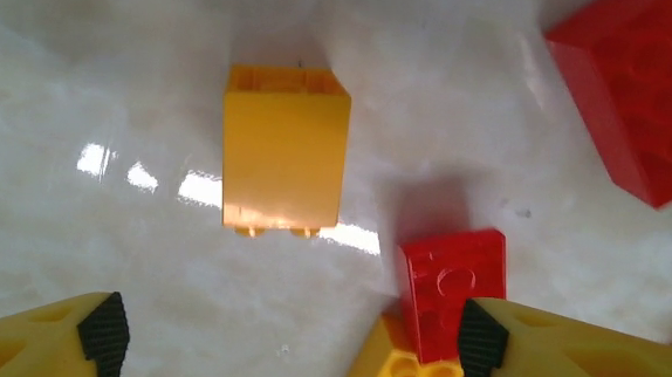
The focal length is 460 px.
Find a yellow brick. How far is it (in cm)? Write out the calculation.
Pixel: (286, 114)
Opposite edges: (224, 148), (344, 153)
Size in pixels = sqrt((344 - 224)^2 + (153 - 148)^2) = 120 px
Actual size: about 3.1 cm
Distance from the camera = focal length * actual size / size in pixels = 460 * 3.1 / 120 = 11.9 cm
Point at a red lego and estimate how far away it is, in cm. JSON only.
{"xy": [614, 49], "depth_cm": 12.3}
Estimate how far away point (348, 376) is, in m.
0.190
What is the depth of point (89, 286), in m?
0.166
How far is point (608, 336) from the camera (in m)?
0.072
